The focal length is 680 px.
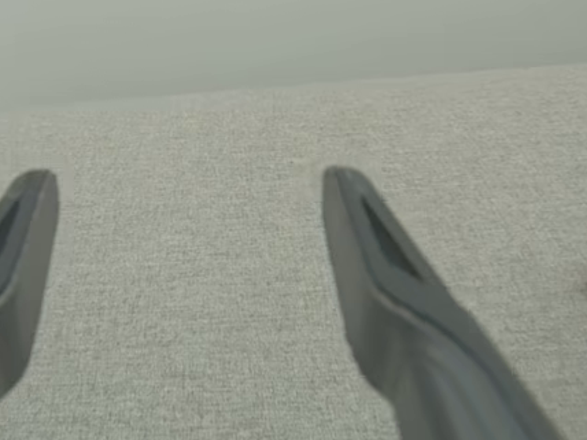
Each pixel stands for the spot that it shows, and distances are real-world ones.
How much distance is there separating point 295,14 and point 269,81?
82mm

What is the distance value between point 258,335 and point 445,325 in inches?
8.13

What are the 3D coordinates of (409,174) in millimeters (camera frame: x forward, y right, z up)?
(368, 59, 25)

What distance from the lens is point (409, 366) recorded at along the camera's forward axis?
8.3cm

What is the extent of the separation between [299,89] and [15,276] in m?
0.414

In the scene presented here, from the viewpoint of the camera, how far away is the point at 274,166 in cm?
37.8

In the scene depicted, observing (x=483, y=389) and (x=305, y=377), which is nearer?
(x=483, y=389)

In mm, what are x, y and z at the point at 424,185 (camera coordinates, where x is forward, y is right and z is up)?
(361, 66, 19)

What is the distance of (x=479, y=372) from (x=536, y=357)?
0.694 ft

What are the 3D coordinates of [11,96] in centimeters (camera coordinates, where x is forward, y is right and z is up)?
(73.3, -32.8, 14.4)

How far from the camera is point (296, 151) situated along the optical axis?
1.294ft

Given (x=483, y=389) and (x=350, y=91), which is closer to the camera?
(x=483, y=389)

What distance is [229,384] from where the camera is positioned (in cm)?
26.4

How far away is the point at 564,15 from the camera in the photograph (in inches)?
28.04

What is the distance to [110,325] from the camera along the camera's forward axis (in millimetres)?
286

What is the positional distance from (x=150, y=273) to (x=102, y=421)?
79 mm

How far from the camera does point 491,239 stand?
32.4cm

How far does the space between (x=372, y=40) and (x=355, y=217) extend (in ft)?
2.132

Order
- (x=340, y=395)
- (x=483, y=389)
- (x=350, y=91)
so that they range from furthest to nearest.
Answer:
(x=350, y=91), (x=340, y=395), (x=483, y=389)

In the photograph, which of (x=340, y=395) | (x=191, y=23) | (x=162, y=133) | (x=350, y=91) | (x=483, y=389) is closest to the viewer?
(x=483, y=389)

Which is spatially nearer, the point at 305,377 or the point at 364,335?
the point at 364,335

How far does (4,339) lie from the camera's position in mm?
76

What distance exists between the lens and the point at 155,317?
0.950 feet
